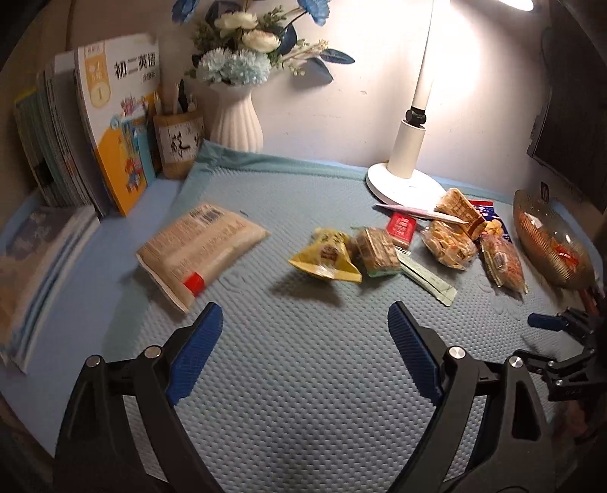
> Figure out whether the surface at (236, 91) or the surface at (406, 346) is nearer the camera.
surface at (406, 346)
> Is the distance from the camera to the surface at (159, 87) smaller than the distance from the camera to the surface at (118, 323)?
No
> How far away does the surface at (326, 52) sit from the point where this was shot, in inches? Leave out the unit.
11.3
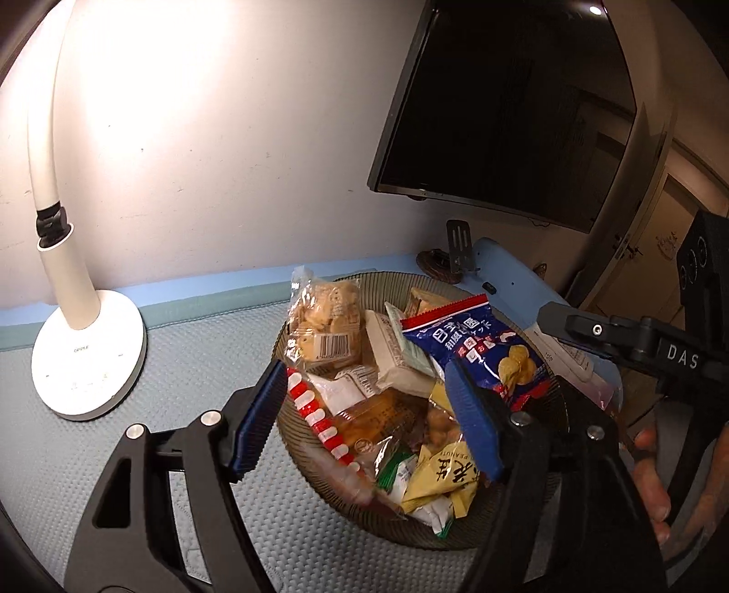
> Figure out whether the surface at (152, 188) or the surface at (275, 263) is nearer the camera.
surface at (152, 188)
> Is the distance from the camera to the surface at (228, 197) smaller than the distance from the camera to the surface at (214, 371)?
No
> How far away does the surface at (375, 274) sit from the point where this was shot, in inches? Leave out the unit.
11.3
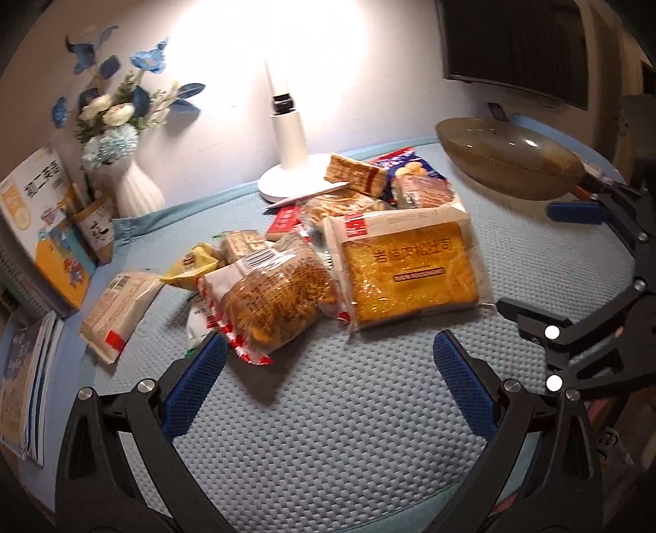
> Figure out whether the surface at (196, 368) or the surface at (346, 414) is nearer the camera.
surface at (196, 368)
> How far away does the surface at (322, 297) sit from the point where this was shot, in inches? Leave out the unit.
7.4
